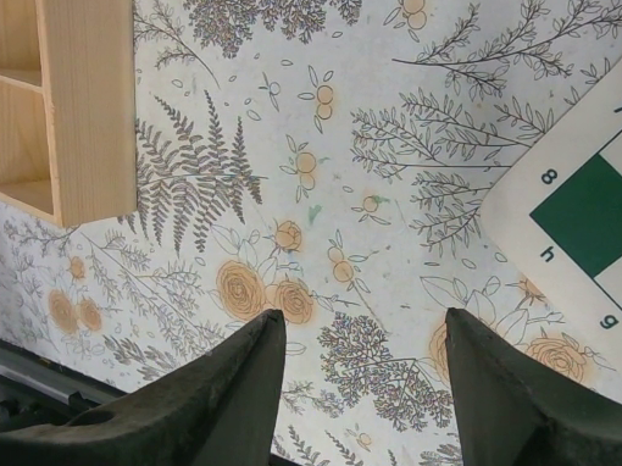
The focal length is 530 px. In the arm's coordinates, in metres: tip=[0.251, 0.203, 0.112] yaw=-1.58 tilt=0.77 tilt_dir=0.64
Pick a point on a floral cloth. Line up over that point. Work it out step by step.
Floral cloth: pixel (356, 79)
Spot straight below the gripper: (487, 238)
Gap right in the picture ~ -0.068 m
Gap up in the picture ~ 0.069 m
Picture right, in the arm's axes = (cos(yaw), sin(yaw)) = (cos(-1.58), sin(-1.58)) = (-0.009, -1.000)
Picture up, in the arm's axes = (-sin(yaw), cos(yaw)) = (1.000, -0.009)
Move = gap right * picture right + gap up * picture up = -0.068 * (-0.009, -1.000) + 0.069 * (1.000, -0.009) = (0.070, 0.067) m
New position = tip + move = (0.251, 0.203) + (0.070, 0.067) = (0.321, 0.270) m
Distance to move = sqrt(0.070**2 + 0.067**2) = 0.097 m
Lined up before the move (within 0.02 m)? 0.097 >= 0.02, so no
